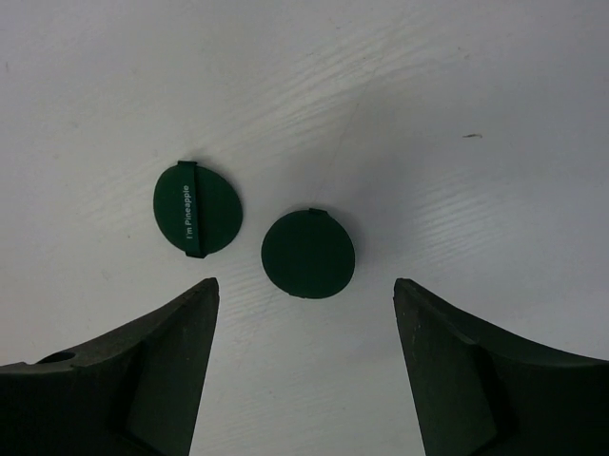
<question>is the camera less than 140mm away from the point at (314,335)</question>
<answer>No</answer>
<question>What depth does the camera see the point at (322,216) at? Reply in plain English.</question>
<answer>197mm or so.</answer>
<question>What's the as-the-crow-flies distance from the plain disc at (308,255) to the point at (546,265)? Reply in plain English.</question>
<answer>It comes to 125mm.</answer>
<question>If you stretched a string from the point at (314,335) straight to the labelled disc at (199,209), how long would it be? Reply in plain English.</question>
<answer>Around 101mm.</answer>
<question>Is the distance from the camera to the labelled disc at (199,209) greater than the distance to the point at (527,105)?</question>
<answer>Yes</answer>
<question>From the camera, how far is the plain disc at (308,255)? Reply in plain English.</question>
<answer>Approximately 205mm.</answer>
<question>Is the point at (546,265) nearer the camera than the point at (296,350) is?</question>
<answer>Yes</answer>
